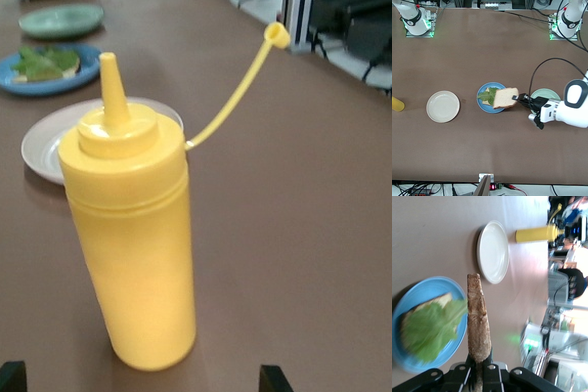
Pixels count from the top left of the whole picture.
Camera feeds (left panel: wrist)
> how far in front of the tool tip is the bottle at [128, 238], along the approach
Looking down the gripper's axis, the fingertips are behind the bottle at [128, 238] by 28 mm.
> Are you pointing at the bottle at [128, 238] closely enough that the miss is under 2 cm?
No
